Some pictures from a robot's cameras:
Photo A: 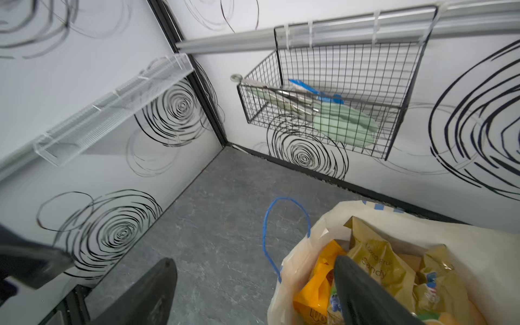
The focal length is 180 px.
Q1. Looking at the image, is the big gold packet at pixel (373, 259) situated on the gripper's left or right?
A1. To line up with the big gold packet at pixel (373, 259), the gripper must shift right.

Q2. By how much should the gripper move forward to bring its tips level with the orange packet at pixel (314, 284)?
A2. Along the tool axis, the orange packet at pixel (314, 284) sits beyond the tool tip by 10.5 centimetres.

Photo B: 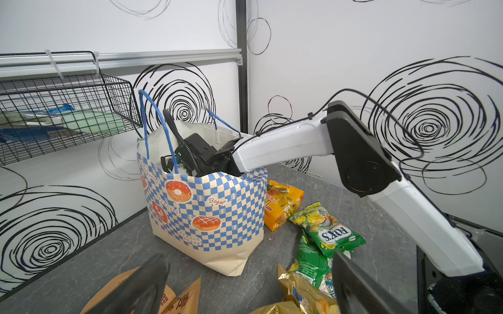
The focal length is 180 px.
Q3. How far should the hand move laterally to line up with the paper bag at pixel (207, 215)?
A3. Compared with the fingertips, the paper bag at pixel (207, 215) sits off to the side by 7.3 centimetres to the left.

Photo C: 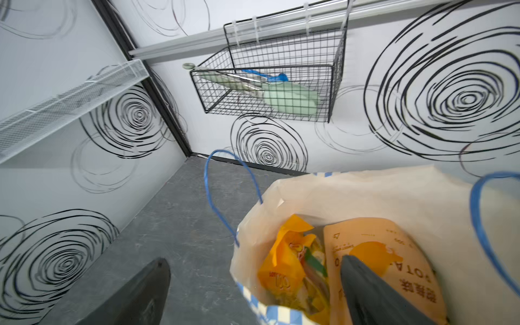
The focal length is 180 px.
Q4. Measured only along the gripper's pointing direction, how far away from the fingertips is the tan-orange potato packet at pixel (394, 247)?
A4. In the gripper's forward direction, the gap from the tips to the tan-orange potato packet at pixel (394, 247) measures 14.4 centimetres.

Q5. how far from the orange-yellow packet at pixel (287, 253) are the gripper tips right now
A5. Measured from the fingertips, the orange-yellow packet at pixel (287, 253) is 19.5 centimetres away.

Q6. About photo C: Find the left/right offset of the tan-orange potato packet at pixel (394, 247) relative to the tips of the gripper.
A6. Lining my fingers up with the tan-orange potato packet at pixel (394, 247) takes a sideways move of 23.4 centimetres to the right.

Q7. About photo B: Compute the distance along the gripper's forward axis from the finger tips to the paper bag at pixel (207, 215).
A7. The paper bag at pixel (207, 215) lies ahead of the gripper tips, along the gripper axis, by 17.9 centimetres.

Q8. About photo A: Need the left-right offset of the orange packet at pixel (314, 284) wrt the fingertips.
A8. The side offset from the fingertips to the orange packet at pixel (314, 284) works out to 9.4 centimetres to the right.

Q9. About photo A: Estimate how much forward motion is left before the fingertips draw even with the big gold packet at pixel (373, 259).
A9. Depth-wise, along the approach, the big gold packet at pixel (373, 259) lies in front of the fingers by 12.5 centimetres.

